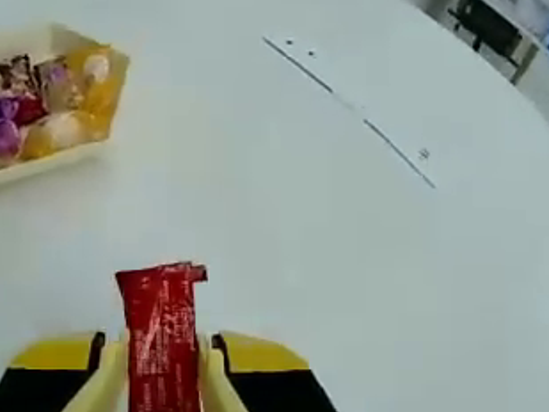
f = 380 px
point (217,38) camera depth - 44.7 cm.
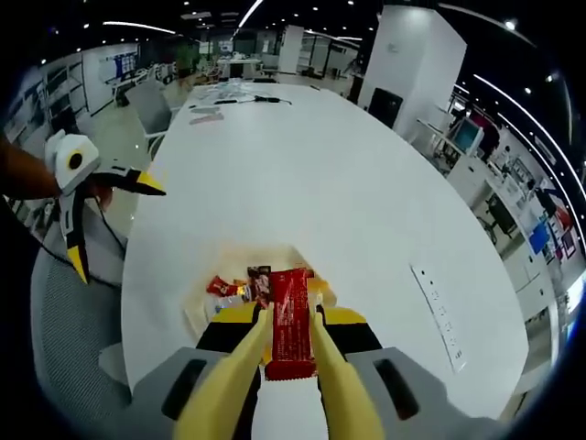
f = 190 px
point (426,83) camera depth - 163.7 cm.
